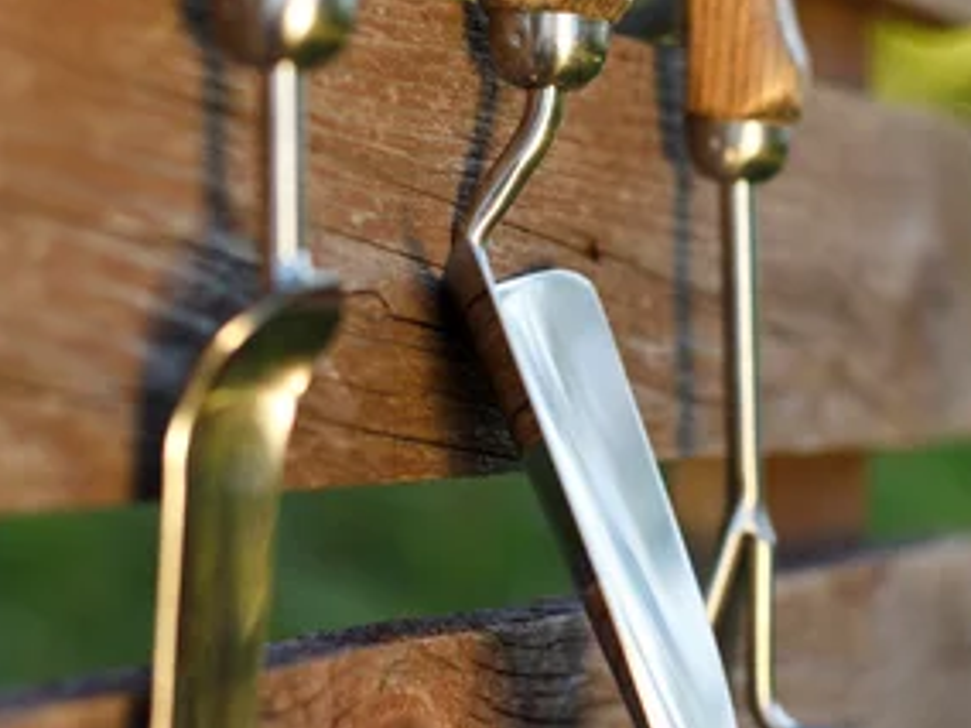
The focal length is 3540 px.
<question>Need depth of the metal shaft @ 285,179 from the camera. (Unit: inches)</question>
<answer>21.8</answer>
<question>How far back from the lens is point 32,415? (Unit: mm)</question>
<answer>536</answer>
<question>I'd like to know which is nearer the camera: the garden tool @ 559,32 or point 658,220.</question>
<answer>garden tool @ 559,32</answer>
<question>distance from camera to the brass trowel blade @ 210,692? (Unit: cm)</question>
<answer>53.9</answer>
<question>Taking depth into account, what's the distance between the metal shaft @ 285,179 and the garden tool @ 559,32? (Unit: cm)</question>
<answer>9.7</answer>
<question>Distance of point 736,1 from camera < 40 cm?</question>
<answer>nope</answer>
